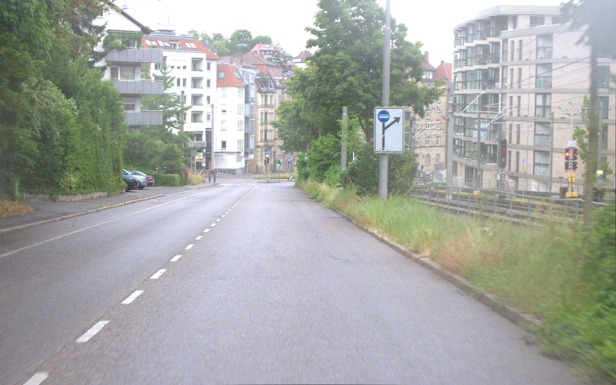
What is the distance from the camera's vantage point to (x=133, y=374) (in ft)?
26.7

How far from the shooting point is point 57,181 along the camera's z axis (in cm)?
4592

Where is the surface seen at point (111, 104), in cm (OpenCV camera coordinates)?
(-956, -413, 5414)

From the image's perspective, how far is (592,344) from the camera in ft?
29.7

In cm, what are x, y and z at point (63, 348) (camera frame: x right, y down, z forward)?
(-208, 136, 940)

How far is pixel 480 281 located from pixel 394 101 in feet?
71.6

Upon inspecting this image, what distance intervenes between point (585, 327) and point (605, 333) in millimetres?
575

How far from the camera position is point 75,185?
46356 mm

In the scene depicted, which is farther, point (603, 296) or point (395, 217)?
point (395, 217)

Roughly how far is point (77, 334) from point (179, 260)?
8302 mm

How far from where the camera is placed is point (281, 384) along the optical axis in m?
7.87

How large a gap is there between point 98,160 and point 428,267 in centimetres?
3389

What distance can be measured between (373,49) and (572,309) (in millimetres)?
30486

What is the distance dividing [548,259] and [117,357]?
5580mm

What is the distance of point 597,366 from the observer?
26.6ft

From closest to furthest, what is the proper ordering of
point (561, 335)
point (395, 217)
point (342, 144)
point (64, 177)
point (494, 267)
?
point (561, 335)
point (494, 267)
point (395, 217)
point (64, 177)
point (342, 144)

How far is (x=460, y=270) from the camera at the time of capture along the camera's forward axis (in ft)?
52.9

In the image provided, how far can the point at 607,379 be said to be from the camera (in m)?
8.11

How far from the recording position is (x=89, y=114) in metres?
49.1

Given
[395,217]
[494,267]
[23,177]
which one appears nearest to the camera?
[494,267]

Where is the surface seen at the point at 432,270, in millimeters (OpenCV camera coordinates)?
(1996, 1282, 17360)

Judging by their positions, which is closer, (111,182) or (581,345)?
(581,345)
